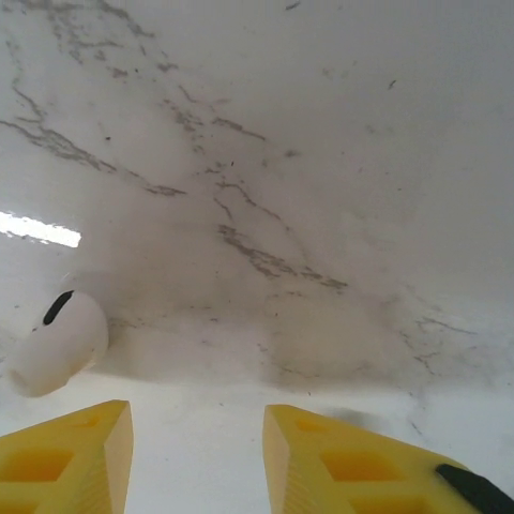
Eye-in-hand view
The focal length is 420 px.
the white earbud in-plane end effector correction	left: 1 inch, up: 1 inch
